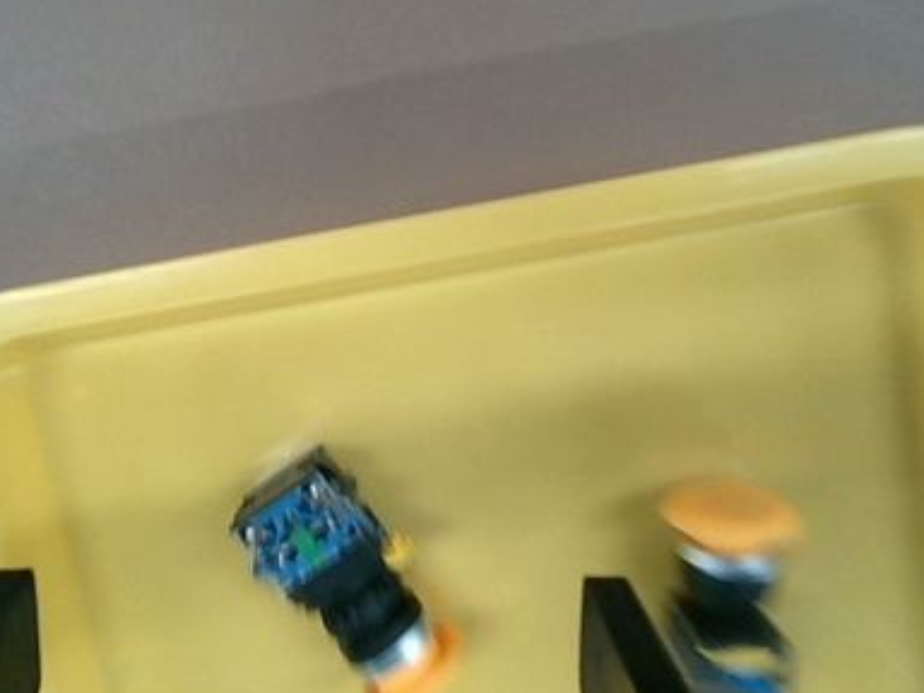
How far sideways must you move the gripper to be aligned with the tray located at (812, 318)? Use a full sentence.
Measured left/right from the fingertips, the tray sits 15.2 centimeters right.
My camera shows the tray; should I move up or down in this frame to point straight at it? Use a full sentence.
In the camera picture, the jaws need to travel toward the tray by going up.
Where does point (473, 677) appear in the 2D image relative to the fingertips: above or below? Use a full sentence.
Point (473, 677) appears below the fingertips in the 2D image.
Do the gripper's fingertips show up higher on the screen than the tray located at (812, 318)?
No.
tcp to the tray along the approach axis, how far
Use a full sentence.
Only counting the approach direction, the tray is forward of the fingertip plane by 13.9 centimeters.
